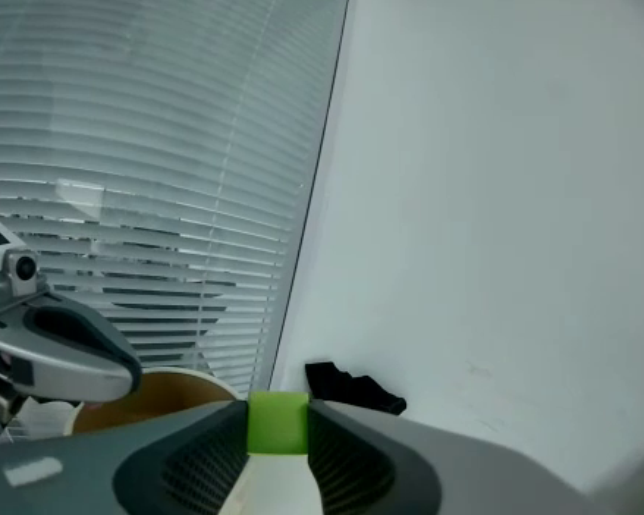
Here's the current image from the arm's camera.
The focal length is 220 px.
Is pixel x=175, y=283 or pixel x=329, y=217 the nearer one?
Pixel x=175, y=283.
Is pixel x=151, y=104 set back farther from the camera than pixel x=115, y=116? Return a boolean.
True
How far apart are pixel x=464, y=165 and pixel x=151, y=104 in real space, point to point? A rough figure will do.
About 64 cm.
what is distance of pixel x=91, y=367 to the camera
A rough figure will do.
About 7 cm.
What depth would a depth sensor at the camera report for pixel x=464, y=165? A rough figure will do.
About 51 cm.
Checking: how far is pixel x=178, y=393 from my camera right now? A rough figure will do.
About 21 cm.
